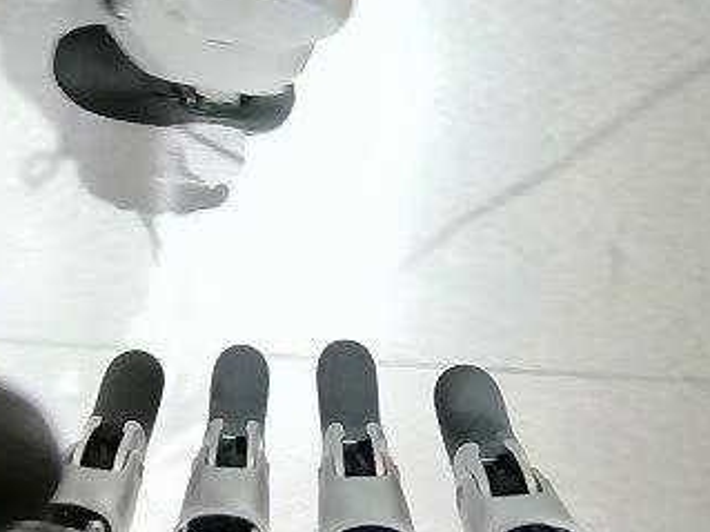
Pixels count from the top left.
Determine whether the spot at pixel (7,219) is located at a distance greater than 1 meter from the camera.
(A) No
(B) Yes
A
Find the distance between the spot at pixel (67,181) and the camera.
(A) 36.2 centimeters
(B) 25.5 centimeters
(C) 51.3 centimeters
C
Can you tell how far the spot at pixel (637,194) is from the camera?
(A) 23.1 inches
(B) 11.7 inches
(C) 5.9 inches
A
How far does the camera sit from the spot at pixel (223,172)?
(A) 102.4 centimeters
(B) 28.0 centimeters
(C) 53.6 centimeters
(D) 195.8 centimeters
C
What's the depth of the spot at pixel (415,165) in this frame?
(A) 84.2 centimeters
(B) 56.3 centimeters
B
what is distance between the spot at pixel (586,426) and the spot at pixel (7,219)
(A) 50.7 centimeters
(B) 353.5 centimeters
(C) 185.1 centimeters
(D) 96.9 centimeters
A
